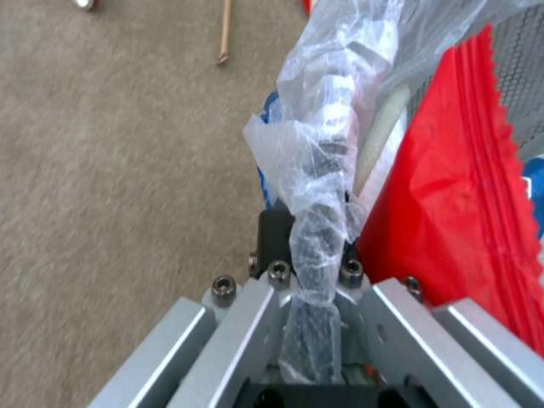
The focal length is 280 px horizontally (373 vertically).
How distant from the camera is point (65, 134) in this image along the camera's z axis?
1.367 ft

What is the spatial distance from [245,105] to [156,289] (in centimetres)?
27.8

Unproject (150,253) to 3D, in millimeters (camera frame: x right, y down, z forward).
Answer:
(-170, 50, 385)

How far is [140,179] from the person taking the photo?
417 millimetres

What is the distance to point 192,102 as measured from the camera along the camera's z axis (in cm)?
48.1

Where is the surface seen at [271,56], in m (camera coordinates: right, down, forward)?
(-0.001, -0.224, 0.554)

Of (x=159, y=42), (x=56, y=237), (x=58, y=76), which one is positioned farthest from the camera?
(x=159, y=42)

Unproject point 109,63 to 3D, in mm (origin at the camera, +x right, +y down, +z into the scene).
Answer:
(-282, -185, 474)

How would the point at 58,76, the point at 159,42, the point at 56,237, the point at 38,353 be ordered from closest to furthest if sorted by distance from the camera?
the point at 38,353 < the point at 56,237 < the point at 58,76 < the point at 159,42

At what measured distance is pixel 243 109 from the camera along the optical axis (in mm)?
497

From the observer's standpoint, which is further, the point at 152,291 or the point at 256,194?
the point at 256,194

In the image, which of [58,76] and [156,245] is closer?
[156,245]

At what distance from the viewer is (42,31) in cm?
46.8

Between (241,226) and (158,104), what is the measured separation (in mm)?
214

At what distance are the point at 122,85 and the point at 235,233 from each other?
274mm

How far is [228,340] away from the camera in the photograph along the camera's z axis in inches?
2.92

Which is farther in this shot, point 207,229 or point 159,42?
point 159,42

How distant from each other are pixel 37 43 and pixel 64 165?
19.1 cm

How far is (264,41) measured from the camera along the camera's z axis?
56.4 cm

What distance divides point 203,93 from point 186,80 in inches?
1.44

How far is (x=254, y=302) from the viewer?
8.7 cm

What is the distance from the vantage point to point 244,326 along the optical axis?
7.9cm

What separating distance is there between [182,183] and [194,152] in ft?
0.15
